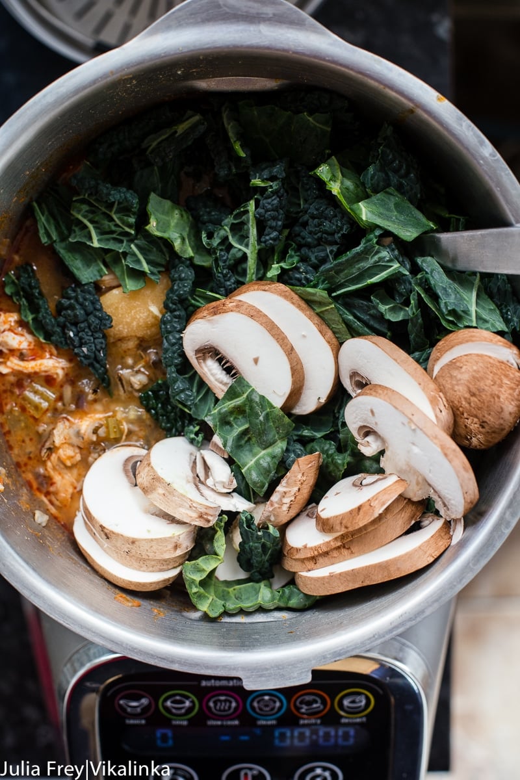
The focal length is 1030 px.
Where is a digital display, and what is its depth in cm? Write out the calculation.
Location: (246, 740)
Edges: (122, 740), (368, 738)
Apparent span = sqrt((368 - 122)^2 + (740 - 738)^2) = 246 px
Actual span: about 10.6 cm
Distance = focal length * actual span / apparent span = 1030 * 10.6 / 246 = 44.4 cm
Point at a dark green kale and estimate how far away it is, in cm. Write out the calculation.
Location: (176, 331)
Edges: (175, 402), (179, 257)
Apparent span = sqrt((179 - 175)^2 + (402 - 257)^2) = 145 px
Actual span: about 6.1 cm
Distance = focal length * actual span / apparent span = 1030 * 6.1 / 145 = 43.3 cm
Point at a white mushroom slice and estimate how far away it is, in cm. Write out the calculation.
Location: (380, 561)
Edges: (302, 590), (450, 534)
Apparent span = sqrt((450 - 302)^2 + (590 - 534)^2) = 158 px
Actual span: about 6.0 cm
Distance = focal length * actual span / apparent span = 1030 * 6.0 / 158 = 39.1 cm
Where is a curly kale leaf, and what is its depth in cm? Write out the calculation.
Location: (233, 589)
Edges: (186, 562), (310, 606)
Apparent span = sqrt((310 - 186)^2 + (606 - 562)^2) = 132 px
Actual span: about 5.3 cm
Distance = focal length * actual span / apparent span = 1030 * 5.3 / 132 = 41.4 cm
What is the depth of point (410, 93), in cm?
37.4
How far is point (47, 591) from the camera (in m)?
0.388
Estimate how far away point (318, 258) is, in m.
0.427
